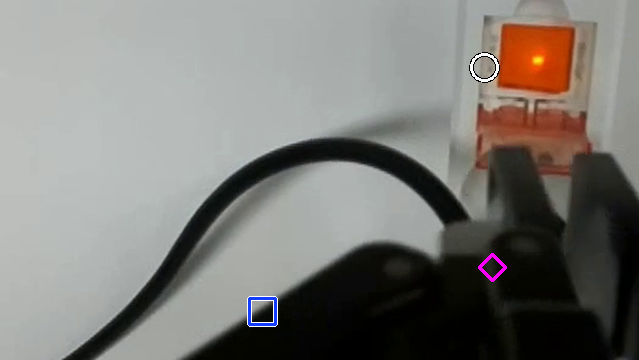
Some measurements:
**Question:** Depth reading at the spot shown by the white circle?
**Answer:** 26.1 centimetres

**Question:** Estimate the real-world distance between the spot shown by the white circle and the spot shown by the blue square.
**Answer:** 16.5 centimetres

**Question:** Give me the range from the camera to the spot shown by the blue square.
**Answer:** 11.3 centimetres

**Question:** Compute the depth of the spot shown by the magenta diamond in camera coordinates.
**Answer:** 12.3 centimetres

